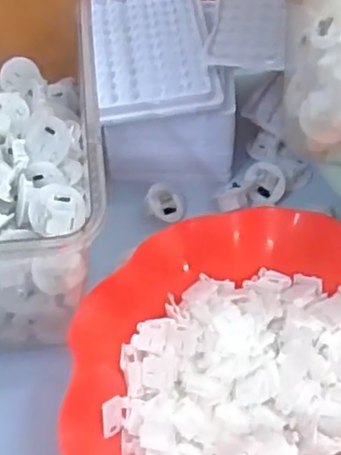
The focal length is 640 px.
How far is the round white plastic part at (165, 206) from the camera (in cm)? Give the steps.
Opposite edges: (165, 184), (165, 223)
True size ≈ 3.0 cm
Apparent size = 223 − 184 = 39 px
Distance = focal length × true size ÷ apparent size = 640 × 3.0 ÷ 39 = 49.2 cm
